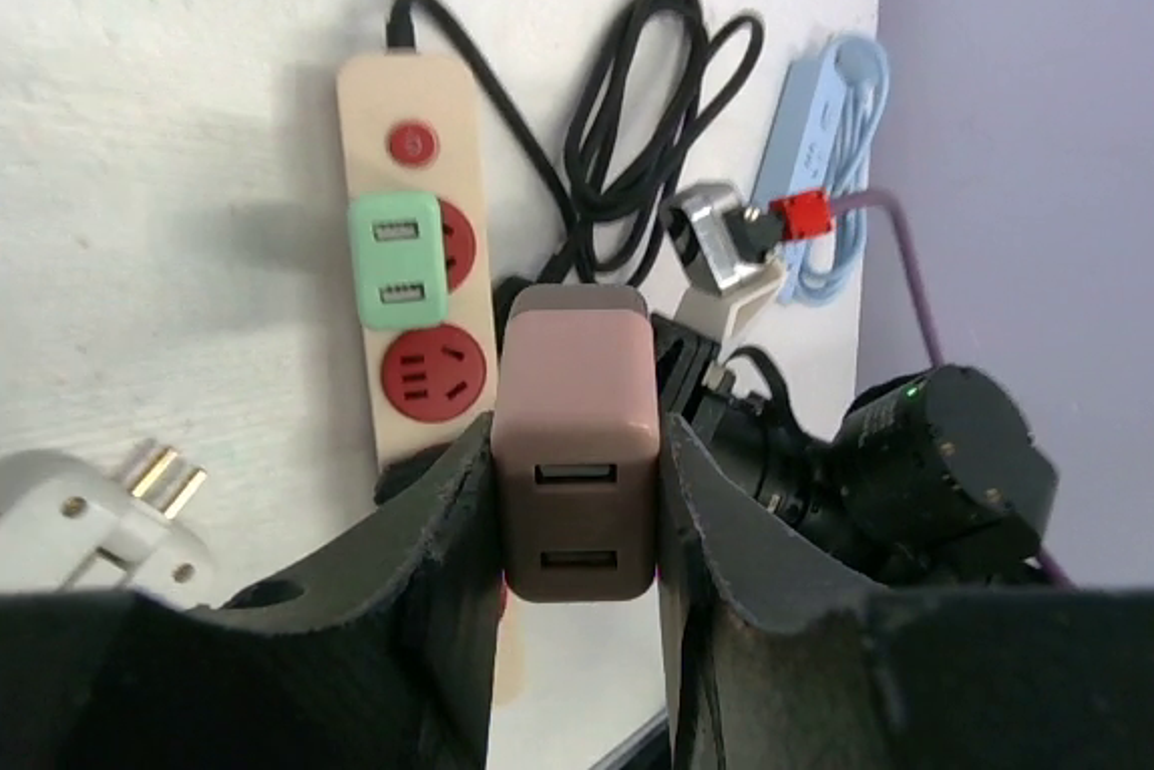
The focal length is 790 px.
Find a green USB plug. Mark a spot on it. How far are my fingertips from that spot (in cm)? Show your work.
Where the fingertips would meet: pixel (586, 423), depth: about 14.8 cm
Green USB plug: pixel (397, 228), depth: about 22.1 cm
Forward = object depth - fingertip depth = 22.1 - 14.8 = 7.3 cm
Right of the fingertips: about -5.8 cm
Down from the fingertips: about -4.3 cm
Straight-line distance = sqrt(forward^2 + right^2 + down^2) = sqrt(7.3^2 + (-5.8)^2 + (-4.3)^2) = 10.3 cm
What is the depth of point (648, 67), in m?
0.422
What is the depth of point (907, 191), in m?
0.728
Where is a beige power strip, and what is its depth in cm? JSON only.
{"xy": [409, 105], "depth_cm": 26.2}
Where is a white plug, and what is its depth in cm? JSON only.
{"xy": [57, 527], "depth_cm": 21.3}
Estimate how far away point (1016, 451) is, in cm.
27.8
